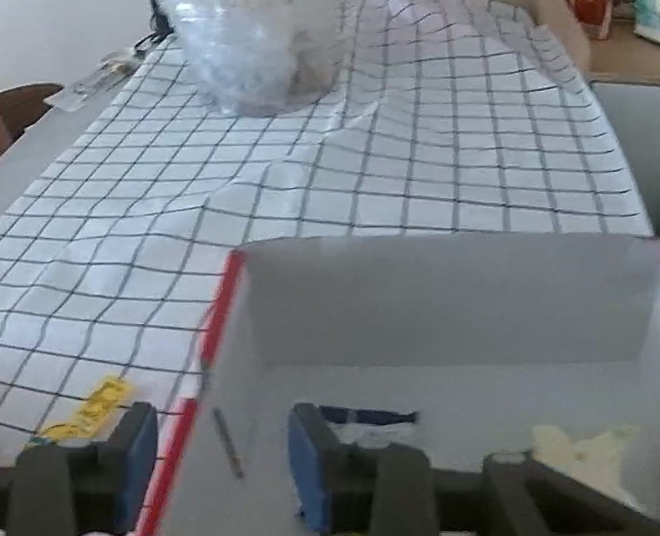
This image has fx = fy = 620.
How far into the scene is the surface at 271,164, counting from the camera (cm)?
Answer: 63.7 cm
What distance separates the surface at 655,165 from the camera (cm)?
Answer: 80.0 cm
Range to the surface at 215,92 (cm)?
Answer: 77.6 cm
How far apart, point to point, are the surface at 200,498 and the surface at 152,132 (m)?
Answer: 0.591 m
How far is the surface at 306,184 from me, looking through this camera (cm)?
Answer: 61.2 cm
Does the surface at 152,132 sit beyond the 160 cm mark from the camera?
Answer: No
